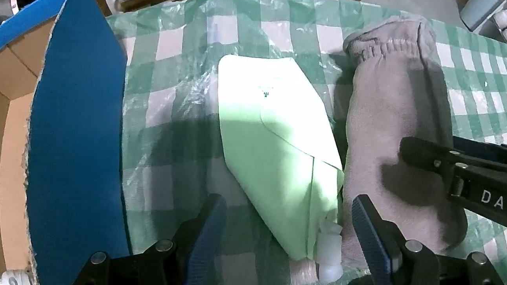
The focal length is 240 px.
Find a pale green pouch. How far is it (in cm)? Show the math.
Pixel: (281, 152)
Endpoints: (229, 169), (333, 137)
Span in pixels = sqrt((333 - 229)^2 + (169 - 137)^2) = 109 px
True span ≈ 8.7 cm
Depth = focal length * true span / span in pixels = 240 * 8.7 / 109 = 19.2 cm
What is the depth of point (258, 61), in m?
0.202
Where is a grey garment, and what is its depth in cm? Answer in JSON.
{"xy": [399, 98], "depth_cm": 16.1}
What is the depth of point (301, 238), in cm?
17.2
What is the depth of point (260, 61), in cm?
20.3
